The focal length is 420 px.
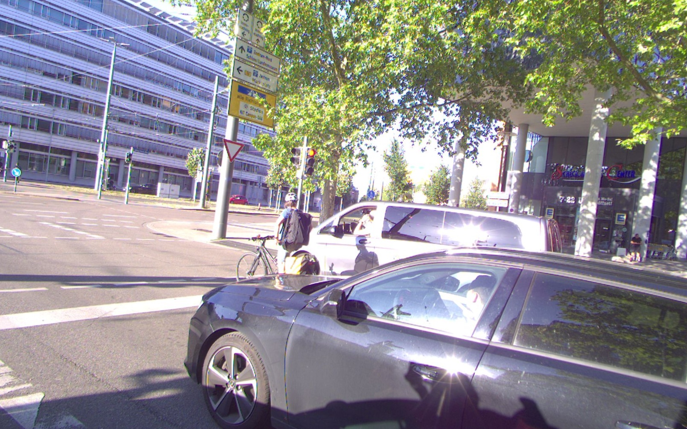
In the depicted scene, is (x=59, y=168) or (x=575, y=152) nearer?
(x=575, y=152)

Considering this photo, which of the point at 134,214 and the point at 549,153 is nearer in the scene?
the point at 134,214

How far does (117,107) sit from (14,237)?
185 ft

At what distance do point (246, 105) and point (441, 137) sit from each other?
8.89 meters

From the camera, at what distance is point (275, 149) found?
17.5 meters

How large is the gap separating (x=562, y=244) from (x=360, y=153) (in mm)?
9086

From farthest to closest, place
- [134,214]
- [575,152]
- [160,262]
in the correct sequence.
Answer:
[575,152] → [134,214] → [160,262]

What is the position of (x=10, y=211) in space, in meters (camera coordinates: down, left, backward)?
(-0.10, 11.95, -15.50)

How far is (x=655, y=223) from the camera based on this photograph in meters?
31.9

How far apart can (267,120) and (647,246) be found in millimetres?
25550

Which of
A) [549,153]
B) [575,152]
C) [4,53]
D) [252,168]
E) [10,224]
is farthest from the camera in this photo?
[252,168]

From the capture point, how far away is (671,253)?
29.4 meters

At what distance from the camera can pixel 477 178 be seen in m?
53.4

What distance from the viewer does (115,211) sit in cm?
2184

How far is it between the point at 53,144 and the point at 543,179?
56.8 meters

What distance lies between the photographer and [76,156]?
5594 centimetres

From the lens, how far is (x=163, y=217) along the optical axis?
2294 cm

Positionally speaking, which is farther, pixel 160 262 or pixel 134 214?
pixel 134 214

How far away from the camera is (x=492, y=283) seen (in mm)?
2384

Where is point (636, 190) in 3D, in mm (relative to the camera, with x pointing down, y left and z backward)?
(-1666, -20942, -29400)

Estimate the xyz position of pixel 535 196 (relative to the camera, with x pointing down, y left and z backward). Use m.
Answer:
(-1.63, -17.66, -38.07)

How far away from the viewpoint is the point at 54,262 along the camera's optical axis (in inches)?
303

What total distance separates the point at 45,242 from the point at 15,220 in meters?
4.67
